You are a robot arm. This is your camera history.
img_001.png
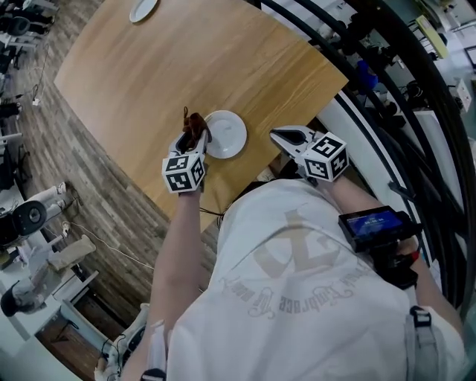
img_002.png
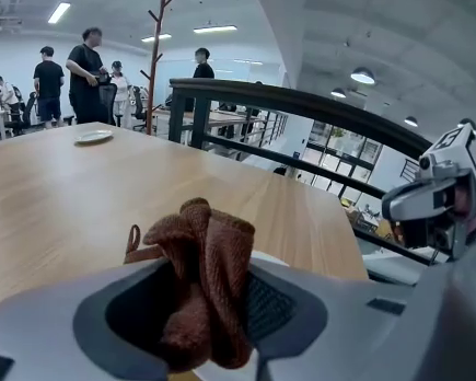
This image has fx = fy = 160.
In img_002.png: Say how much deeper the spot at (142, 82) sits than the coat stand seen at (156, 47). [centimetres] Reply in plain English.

The camera's distance to the spot at (142, 82) is greater than its distance to the coat stand seen at (156, 47) by 365 cm.

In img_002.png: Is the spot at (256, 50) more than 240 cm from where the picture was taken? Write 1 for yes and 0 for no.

1

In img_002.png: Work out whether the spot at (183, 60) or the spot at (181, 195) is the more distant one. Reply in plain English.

As for the spot at (183, 60) and the spot at (181, 195), the farther away is the spot at (183, 60).

